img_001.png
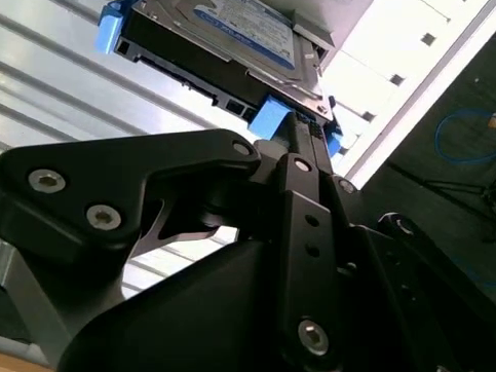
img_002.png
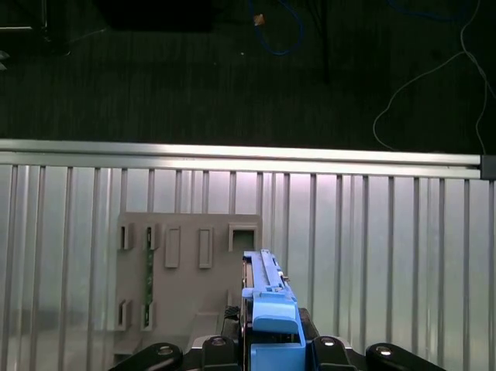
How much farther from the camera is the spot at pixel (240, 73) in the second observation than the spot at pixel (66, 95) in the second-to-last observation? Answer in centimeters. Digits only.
94.6
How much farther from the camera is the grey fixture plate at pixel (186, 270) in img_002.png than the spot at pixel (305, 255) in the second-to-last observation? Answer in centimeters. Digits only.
34.8
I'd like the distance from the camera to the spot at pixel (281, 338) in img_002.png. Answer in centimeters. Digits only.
11.5
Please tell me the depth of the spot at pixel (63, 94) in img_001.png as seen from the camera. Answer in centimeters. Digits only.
35.6
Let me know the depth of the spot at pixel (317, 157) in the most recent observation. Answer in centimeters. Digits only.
45.6
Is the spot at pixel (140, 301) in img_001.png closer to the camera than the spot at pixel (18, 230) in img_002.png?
yes
